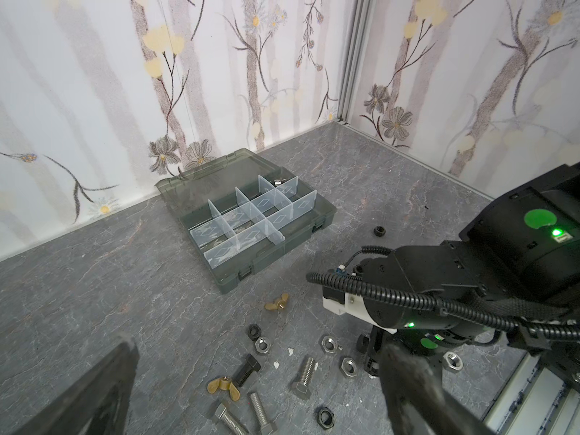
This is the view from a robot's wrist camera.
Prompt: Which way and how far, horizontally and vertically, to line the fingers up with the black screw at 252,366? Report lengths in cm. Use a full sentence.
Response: Aligning the claw with the black screw at 252,366 in the end effector's frame takes 0.4 cm left and 26.4 cm down.

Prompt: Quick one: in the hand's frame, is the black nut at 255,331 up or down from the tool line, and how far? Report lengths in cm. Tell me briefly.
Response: Shift 26.4 cm down.

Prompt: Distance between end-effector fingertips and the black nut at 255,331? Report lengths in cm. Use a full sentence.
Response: The black nut at 255,331 sits 34.7 cm from the gripper's fingertips.

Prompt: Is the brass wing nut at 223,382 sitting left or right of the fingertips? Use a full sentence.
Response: The brass wing nut at 223,382 lies to the gripper's left.

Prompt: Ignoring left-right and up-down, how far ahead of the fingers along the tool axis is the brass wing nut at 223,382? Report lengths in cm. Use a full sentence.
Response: Depth-wise, along the approach, the brass wing nut at 223,382 lies in front of the fingers by 15.1 cm.

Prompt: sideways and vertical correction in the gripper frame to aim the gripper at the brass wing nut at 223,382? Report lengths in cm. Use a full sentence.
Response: It's 4.6 cm left and 27.4 cm down in the gripper's frame.

